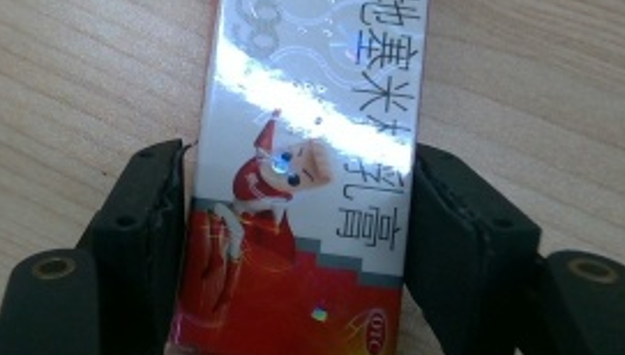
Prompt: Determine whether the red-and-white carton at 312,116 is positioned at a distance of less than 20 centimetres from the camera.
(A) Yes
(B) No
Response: A

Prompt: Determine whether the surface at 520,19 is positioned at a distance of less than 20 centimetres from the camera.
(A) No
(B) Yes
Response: B

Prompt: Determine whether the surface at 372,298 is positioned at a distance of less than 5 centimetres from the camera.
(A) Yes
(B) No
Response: B

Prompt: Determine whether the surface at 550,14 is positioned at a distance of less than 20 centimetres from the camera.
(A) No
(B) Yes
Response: B

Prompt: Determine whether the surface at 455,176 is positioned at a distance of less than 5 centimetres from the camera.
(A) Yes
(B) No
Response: B

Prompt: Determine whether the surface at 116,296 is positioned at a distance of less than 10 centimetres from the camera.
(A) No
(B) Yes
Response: B

